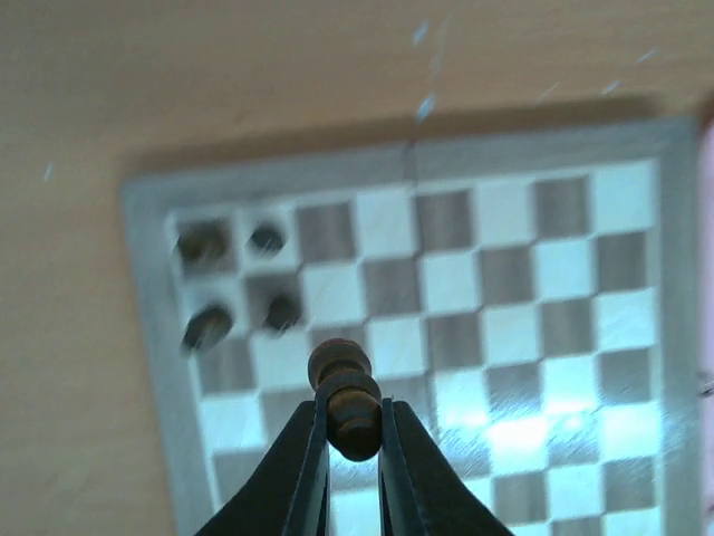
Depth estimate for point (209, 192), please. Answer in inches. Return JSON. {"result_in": 8.3}
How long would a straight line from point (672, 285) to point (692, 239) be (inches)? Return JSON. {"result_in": 1.0}
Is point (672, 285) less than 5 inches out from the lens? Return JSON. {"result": false}
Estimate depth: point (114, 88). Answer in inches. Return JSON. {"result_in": 9.0}
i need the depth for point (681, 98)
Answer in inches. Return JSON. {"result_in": 9.2}
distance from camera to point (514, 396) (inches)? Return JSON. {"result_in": 9.0}
